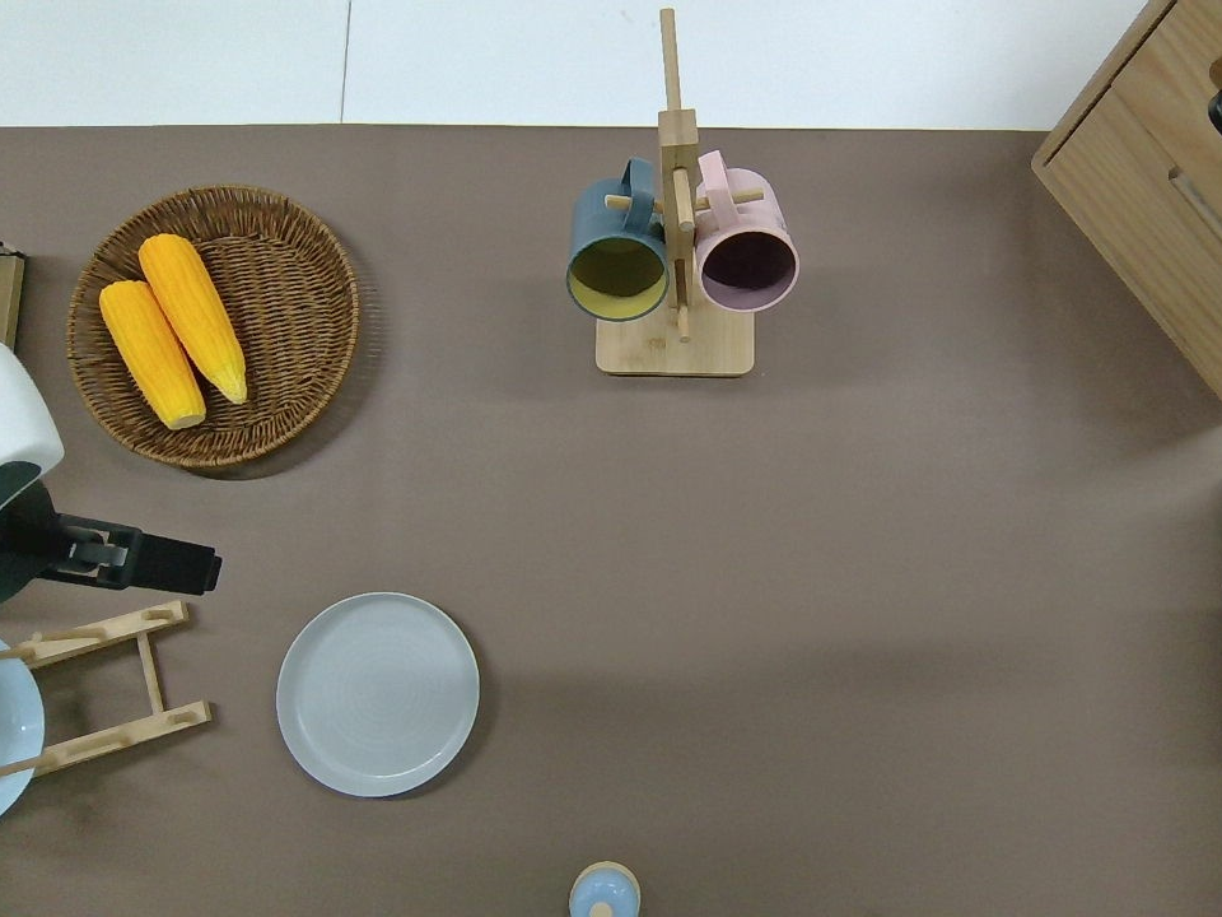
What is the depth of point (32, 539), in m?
0.403
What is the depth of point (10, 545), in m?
0.392
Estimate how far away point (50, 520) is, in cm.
41.4
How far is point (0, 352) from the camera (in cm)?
36.0
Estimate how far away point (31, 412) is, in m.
0.352
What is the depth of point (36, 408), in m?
0.356
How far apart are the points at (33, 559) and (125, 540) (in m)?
0.036
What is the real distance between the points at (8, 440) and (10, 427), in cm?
0.5
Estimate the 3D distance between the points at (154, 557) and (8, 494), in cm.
9.1
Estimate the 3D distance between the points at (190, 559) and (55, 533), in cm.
6.6
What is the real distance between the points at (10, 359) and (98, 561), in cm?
11.2
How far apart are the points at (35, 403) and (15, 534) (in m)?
0.078
